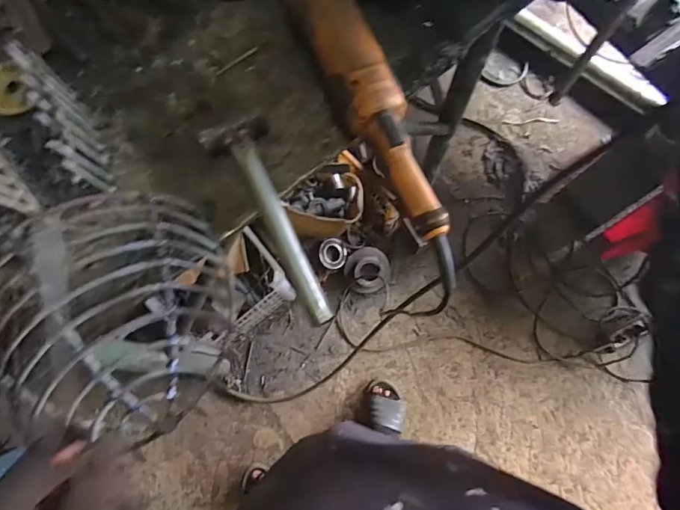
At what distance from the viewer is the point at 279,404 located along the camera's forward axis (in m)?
1.26

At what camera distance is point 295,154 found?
46.8cm

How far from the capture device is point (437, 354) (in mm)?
1278

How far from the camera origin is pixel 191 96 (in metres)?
0.50

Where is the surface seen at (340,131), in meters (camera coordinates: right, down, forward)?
(0.000, -0.134, 0.475)

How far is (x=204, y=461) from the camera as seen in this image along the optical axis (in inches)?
48.30

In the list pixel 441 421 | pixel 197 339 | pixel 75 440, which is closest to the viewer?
pixel 75 440

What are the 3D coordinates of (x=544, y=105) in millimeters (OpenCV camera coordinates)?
(671, -491, 1441)

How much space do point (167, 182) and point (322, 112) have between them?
187 mm

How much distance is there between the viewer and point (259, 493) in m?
0.38

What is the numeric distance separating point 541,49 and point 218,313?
1.35 meters

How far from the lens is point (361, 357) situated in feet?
4.21

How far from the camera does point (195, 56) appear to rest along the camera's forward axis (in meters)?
0.52

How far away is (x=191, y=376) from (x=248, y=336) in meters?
0.19

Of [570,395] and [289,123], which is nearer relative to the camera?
[289,123]

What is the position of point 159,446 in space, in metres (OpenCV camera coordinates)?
(-0.509, 0.541, 1.220)

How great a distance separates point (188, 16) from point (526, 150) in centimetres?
117.5

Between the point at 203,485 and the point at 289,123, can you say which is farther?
the point at 203,485

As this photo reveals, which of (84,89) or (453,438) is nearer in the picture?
(84,89)

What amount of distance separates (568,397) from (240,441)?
3.069 ft

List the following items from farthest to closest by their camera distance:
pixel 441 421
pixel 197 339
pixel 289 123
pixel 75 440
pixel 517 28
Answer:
1. pixel 517 28
2. pixel 441 421
3. pixel 197 339
4. pixel 289 123
5. pixel 75 440

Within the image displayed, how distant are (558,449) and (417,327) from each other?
0.50 metres

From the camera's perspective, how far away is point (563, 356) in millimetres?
1275
